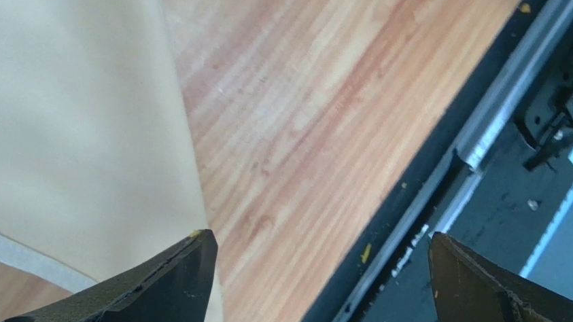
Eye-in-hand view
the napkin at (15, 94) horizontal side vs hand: left
